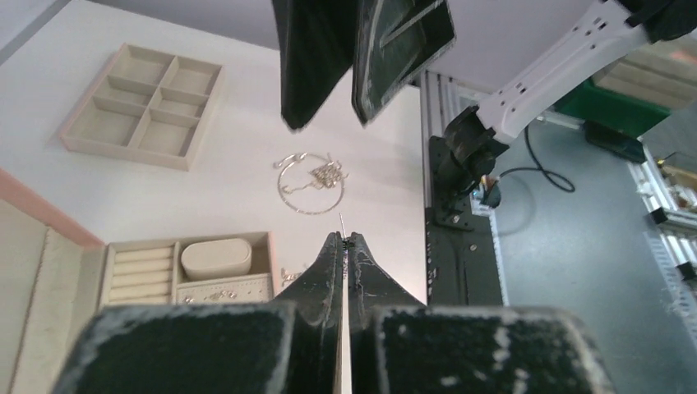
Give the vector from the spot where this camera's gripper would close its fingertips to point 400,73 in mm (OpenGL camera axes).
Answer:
(27, 81, -29)

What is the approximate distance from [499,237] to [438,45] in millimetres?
475

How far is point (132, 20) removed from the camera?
2.213 ft

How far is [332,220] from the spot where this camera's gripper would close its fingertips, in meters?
0.391

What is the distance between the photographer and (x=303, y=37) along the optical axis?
0.196 meters

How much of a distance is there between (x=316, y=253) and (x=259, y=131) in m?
0.238

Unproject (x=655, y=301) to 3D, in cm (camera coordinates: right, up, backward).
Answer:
(52.2, -17.7, -59.9)

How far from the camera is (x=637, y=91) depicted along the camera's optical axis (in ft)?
2.540

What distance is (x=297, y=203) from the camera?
0.540 m

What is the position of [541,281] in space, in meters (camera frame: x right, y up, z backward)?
(0.307, -0.135, -0.565)

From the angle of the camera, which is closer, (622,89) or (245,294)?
(245,294)

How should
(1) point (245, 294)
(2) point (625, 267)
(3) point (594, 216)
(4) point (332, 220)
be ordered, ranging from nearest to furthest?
1. (1) point (245, 294)
2. (4) point (332, 220)
3. (2) point (625, 267)
4. (3) point (594, 216)

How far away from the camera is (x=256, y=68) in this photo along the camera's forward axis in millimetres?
682

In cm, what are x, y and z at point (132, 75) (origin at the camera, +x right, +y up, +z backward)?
(-36.8, 20.7, -59.1)

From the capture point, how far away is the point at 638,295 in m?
0.598

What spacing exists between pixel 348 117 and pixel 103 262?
1.492ft

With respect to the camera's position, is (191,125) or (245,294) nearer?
(245,294)

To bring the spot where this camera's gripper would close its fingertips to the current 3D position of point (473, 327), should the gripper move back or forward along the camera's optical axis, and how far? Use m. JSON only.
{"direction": "back", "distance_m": 0.117}

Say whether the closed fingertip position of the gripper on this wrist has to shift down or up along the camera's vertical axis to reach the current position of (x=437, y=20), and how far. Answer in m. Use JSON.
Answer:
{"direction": "up", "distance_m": 0.113}

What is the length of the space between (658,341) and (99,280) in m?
0.779

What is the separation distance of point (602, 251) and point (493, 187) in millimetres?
227

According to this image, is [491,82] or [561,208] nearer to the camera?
[561,208]

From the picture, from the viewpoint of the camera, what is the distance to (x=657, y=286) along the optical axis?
618 mm

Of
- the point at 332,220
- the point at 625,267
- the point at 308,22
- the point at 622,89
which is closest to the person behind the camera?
the point at 308,22

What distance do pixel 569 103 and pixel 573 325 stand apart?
963 mm

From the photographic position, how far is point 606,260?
624mm

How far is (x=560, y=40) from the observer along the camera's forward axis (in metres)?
0.445
